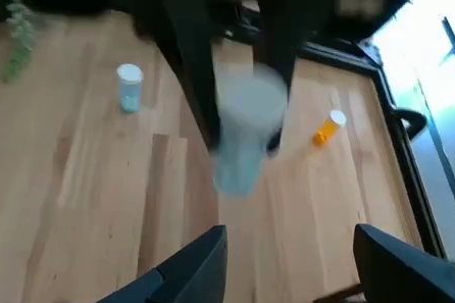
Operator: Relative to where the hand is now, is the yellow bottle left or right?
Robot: Right
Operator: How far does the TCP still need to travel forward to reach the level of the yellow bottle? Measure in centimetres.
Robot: 38.6cm
